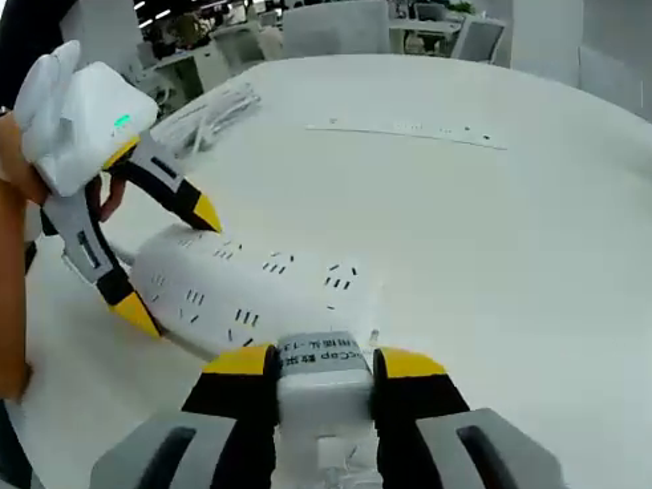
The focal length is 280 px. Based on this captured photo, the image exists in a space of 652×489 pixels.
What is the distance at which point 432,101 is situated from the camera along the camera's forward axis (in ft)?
1.38

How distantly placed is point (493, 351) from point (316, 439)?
133 millimetres

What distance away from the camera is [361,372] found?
0.304ft

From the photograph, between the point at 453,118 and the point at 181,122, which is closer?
the point at 453,118

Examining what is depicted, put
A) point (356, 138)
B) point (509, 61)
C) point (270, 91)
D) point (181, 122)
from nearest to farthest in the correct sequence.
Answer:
point (356, 138) < point (181, 122) < point (270, 91) < point (509, 61)

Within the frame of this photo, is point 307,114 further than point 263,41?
No

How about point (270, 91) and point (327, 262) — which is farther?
point (270, 91)

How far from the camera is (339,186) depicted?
11.19 inches

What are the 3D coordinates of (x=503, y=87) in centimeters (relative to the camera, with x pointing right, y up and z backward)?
(41.7, 36.1, -48.1)

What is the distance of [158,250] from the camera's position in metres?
0.21

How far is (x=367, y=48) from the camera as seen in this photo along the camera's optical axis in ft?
2.79

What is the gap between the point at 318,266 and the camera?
0.19 m

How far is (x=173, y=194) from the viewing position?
198mm

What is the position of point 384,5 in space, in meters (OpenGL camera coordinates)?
(0.211, 0.847, -0.717)

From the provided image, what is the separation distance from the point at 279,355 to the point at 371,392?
0.126 ft

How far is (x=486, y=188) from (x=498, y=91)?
0.40m

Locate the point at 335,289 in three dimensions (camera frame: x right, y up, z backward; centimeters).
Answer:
(0.6, -2.8, -17.7)

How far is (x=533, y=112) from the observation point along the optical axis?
0.38 meters

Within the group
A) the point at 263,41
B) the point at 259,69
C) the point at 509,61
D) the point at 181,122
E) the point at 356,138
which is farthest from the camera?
the point at 509,61

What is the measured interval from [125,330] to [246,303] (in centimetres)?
13.3

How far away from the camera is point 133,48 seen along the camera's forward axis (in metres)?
2.27

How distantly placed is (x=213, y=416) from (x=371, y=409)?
0.05 meters

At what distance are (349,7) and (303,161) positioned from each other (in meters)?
0.90
